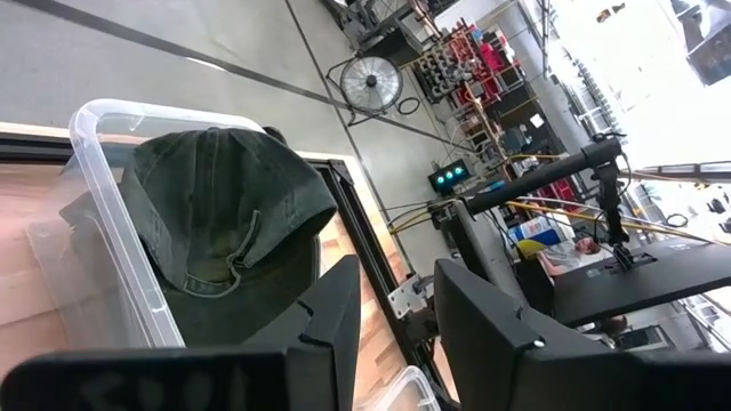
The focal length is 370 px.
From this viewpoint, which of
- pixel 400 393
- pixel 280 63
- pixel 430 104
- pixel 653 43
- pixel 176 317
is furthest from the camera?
pixel 430 104

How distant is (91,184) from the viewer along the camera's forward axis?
249 millimetres

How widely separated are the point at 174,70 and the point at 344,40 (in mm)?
2316

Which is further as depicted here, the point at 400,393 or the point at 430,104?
the point at 430,104

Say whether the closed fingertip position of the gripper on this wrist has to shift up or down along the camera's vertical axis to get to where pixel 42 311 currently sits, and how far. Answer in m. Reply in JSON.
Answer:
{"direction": "down", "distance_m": 0.071}

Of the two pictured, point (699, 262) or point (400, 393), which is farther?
point (699, 262)

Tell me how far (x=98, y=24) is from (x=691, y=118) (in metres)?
5.018

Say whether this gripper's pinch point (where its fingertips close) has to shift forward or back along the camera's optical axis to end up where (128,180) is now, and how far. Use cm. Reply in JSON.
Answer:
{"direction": "forward", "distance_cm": 16.4}

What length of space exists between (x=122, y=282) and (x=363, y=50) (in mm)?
3765

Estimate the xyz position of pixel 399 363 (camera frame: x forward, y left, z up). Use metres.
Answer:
(0.682, -0.057, -0.286)

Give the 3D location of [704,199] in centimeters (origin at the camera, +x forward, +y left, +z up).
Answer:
(404.7, -371.5, 10.9)

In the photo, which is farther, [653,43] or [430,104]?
[430,104]

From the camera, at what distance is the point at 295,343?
60 mm

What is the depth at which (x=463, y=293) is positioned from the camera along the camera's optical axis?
8.2 centimetres

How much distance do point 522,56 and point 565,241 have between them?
4.217 metres

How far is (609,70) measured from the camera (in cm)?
423.7

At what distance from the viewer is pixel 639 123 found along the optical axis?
4.156 meters

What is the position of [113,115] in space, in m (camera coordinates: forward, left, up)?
(0.257, 0.179, 0.065)

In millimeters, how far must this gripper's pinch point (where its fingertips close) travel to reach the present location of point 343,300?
37

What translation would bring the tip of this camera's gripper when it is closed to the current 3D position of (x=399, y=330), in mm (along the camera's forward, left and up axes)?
(596, -48, -213)

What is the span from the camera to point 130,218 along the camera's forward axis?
0.870ft

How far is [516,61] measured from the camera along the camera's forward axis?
464.3 cm

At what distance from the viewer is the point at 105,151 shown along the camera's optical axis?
264 mm

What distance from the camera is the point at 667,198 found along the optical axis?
14.278ft

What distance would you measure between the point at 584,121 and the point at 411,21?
2.459 metres

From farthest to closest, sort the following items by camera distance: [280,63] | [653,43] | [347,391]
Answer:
[653,43]
[280,63]
[347,391]

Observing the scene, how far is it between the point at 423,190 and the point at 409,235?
87.3 centimetres
